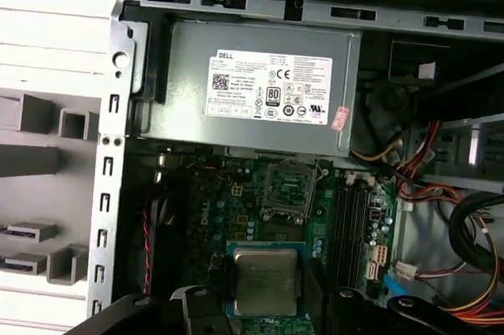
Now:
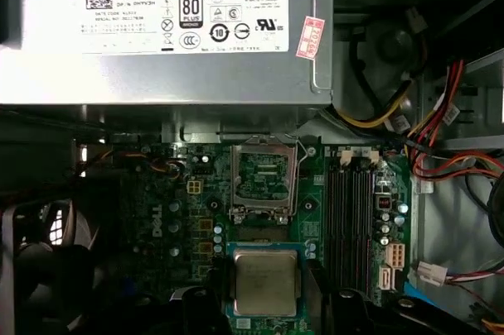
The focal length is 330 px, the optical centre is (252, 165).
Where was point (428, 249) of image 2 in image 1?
[406, 252]
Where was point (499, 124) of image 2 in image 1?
[466, 163]
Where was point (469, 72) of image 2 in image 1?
[444, 128]
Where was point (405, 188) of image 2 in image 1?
[392, 205]
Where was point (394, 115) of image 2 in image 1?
[389, 152]
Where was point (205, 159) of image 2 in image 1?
[247, 171]
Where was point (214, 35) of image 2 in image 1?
[285, 112]
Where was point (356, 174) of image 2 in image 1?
[357, 192]
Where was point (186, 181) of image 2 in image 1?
[232, 186]
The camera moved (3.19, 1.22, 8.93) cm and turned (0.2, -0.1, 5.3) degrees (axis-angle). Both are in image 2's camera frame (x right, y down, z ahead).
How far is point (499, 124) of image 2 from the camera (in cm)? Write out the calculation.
In image 1: (466, 163)
Lens distortion: small
Corrected for the turn = (466, 163) rotated by (-0.2, 0.1, -5.3) degrees = (466, 144)
Disparity in x = 466 - 499 = -33 px
Pixels from centre = 466 - 252 = 214 px
Depth = (focal length · move right - pixels from centre · move ahead) / disparity = (330 · 3.19 - 214 · 8.93) / (-33) = (1052.7 - 1911.02) / (-33) = -858.32 / (-33) = 26.0 cm
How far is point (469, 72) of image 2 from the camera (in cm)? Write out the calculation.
In image 1: (444, 128)
Lens distortion: small
Corrected for the turn = (444, 128) rotated by (-0.2, 0.1, -5.3) degrees = (440, 112)
Disparity in y = 112 - 72 = 40 px
Pixels from centre = 112 - 165 = -53 px
Depth = (focal length · move down - pixels from centre · move ahead) / disparity = (330 · 1.22 - (-53) · 8.93) / 40 = (402.6 - (-473.29)) / 40 = 875.89 / 40 = 21.9 cm
